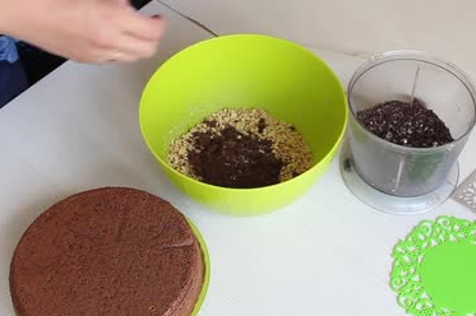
Compute the depth of the nut and chocolate mixture @ <241, 149> in camera coordinates. Round it. Use a full sentence. The depth of the nut and chocolate mixture @ <241, 149> is 1.3 m.
By what amount is the green mixing bowl @ <236, 88> deeper than the chocolate sponge cake @ <106, 274>? Round it. Use a full sentence. The depth gap between the chocolate sponge cake @ <106, 274> and the farther green mixing bowl @ <236, 88> is 0.2 m.
Which is nearest the camera out of the green lace doily @ <462, 278> and the surface at <322, 3>? Use a full sentence. Comparing the green lace doily @ <462, 278> with the surface at <322, 3>, the nearer to the camera is the green lace doily @ <462, 278>.
